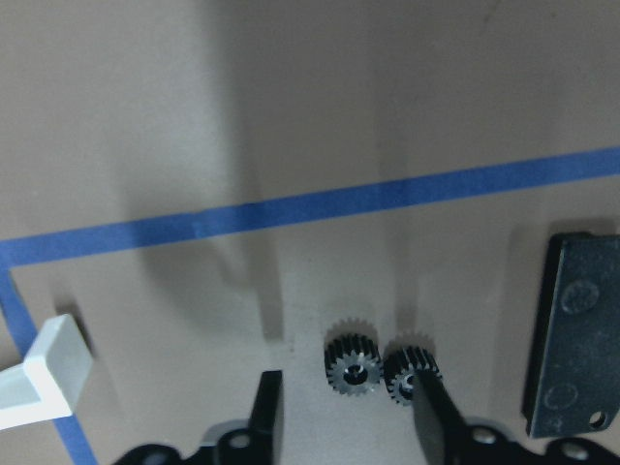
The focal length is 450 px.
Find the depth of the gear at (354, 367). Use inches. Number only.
6.9
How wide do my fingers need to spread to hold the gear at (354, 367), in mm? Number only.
22
